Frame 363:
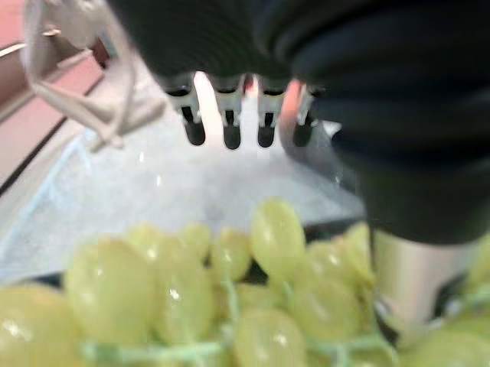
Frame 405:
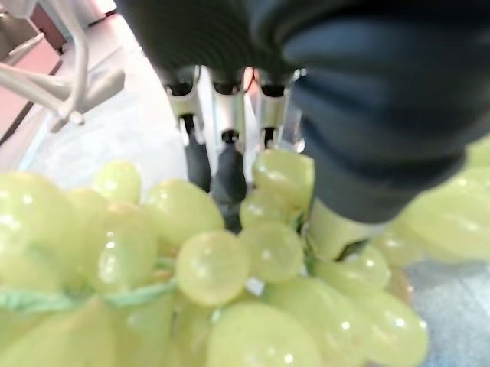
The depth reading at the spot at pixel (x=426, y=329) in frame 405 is 7.7 centimeters.
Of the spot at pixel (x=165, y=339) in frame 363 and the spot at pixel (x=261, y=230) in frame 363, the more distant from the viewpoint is the spot at pixel (x=261, y=230) in frame 363.
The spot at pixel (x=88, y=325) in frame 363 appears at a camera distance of 6.7 centimeters.
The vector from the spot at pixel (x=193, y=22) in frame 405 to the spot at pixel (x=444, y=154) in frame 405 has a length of 6.6 centimeters.
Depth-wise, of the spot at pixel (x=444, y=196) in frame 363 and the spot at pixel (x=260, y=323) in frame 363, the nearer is the spot at pixel (x=444, y=196) in frame 363.
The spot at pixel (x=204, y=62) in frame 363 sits 8.2 centimeters from the camera.
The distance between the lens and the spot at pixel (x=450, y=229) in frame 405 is 9.4 centimeters.
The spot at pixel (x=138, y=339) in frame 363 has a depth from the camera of 7.1 centimeters.
